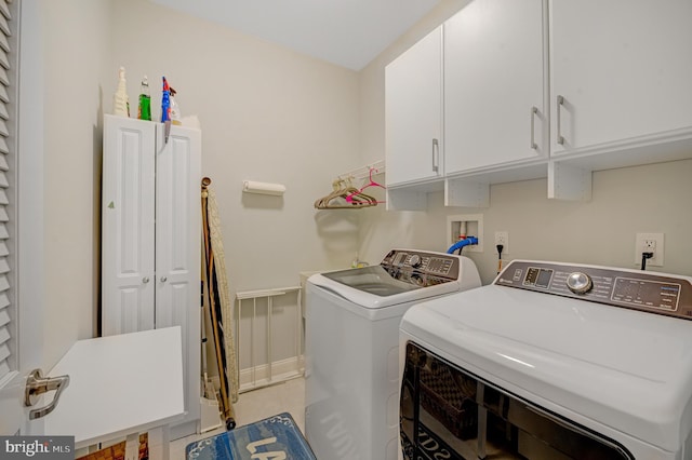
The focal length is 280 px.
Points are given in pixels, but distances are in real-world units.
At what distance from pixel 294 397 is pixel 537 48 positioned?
2562 millimetres

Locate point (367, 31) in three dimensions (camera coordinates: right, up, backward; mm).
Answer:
(167, 1567, -2229)

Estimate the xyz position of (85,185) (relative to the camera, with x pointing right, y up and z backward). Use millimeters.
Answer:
(-1314, 227, -1426)

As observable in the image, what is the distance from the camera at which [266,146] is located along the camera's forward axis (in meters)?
2.40

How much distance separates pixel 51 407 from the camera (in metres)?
0.68

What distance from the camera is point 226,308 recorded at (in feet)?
6.50

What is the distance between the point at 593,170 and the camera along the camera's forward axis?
48.0 inches

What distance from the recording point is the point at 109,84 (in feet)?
5.90

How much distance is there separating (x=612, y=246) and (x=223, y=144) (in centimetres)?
244

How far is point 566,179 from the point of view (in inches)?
44.3

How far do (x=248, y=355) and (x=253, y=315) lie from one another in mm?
332

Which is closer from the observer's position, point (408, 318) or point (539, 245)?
point (408, 318)

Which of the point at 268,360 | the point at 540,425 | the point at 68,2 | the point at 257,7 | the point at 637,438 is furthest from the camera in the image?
the point at 268,360

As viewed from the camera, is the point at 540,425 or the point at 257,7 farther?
the point at 257,7

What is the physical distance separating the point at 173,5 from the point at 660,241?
10.1 ft

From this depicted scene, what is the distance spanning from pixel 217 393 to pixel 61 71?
2036 millimetres

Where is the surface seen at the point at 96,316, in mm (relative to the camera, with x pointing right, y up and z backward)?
(-1402, -490, -1588)

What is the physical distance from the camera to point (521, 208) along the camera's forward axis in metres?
1.49

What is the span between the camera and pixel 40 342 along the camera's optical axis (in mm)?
699

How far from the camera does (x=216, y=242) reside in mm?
1969

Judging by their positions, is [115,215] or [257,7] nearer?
[115,215]

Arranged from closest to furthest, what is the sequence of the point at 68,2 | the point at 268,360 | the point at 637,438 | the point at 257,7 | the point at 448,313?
the point at 637,438
the point at 448,313
the point at 68,2
the point at 257,7
the point at 268,360

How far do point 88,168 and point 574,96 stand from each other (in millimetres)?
2174
